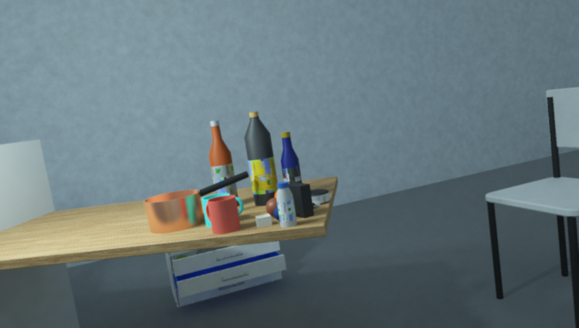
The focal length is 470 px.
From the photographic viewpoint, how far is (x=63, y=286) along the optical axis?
2.166 m

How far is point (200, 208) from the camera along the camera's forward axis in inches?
56.96

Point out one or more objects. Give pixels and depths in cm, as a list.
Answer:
- block (263,221): 128.5 cm
- bottle (221,161): 158.8 cm

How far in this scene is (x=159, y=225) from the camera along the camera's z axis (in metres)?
1.386

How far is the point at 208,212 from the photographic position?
53.15 inches

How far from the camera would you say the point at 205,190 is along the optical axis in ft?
4.868

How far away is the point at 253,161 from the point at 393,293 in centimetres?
111.9

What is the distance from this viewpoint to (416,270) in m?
2.484

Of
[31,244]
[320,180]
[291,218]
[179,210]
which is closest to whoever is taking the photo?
[291,218]

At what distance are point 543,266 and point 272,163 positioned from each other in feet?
5.154

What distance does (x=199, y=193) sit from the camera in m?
1.451

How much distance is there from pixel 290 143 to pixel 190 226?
41.8 cm

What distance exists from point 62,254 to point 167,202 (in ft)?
1.056

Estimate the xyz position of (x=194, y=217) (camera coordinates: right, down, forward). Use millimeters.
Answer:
(-285, 160, 1413)

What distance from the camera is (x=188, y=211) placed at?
4.588 ft

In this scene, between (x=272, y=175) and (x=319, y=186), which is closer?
(x=272, y=175)

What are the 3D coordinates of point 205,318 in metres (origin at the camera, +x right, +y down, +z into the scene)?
(-0.410, 0.748, 2.293)

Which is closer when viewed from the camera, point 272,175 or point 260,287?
point 272,175
